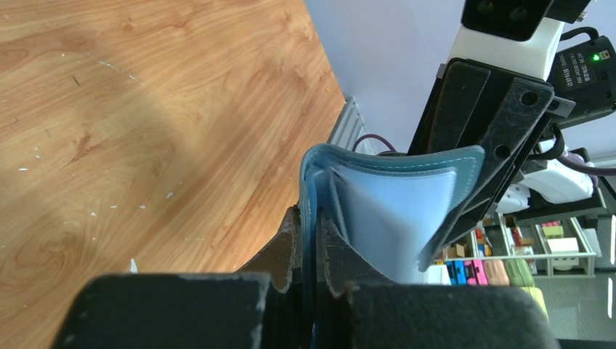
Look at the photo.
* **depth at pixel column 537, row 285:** 383.9 centimeters
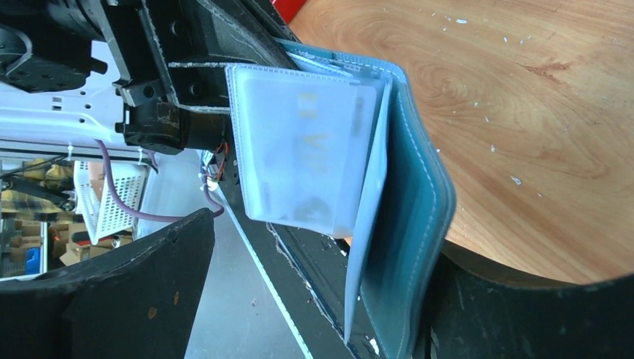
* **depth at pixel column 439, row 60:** 25.1 centimeters
